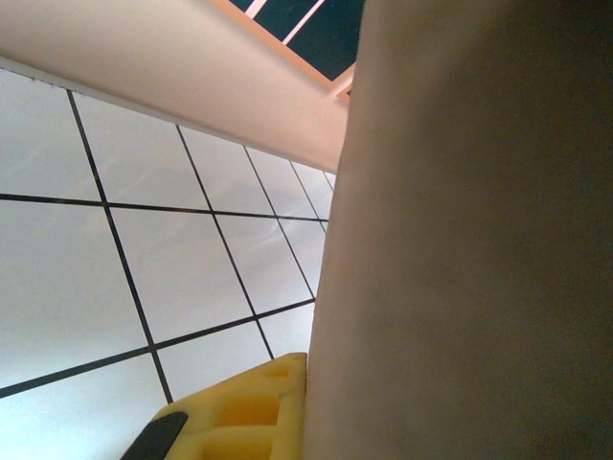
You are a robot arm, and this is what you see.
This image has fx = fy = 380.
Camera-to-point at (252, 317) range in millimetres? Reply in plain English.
308 millimeters.
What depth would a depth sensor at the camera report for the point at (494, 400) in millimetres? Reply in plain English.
About 41 millimeters from the camera.
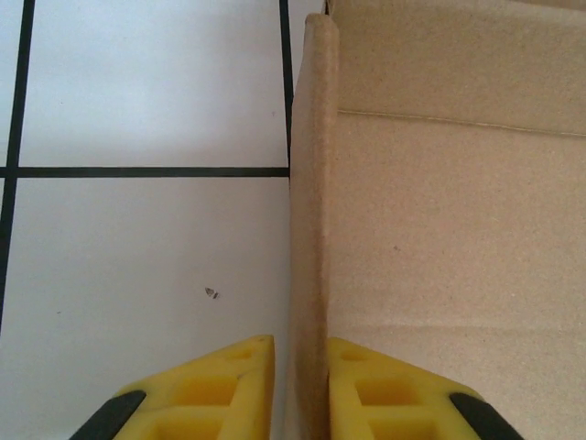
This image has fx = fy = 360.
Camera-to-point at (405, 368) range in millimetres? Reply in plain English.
73 millimeters.
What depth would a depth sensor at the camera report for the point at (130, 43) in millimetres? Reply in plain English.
About 142 millimeters from the camera.
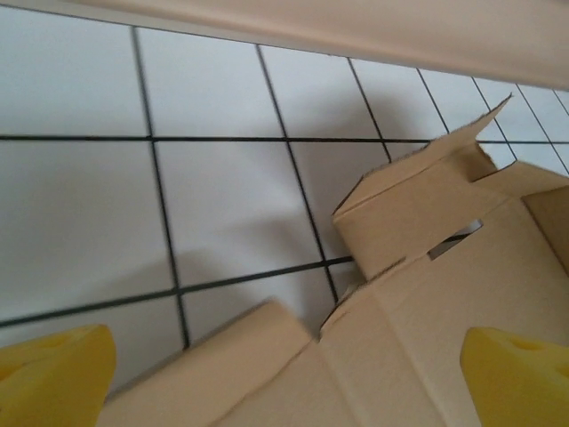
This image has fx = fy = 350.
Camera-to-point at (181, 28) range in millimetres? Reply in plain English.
275 millimeters.
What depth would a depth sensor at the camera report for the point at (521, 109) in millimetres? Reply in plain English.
About 463 millimeters from the camera.
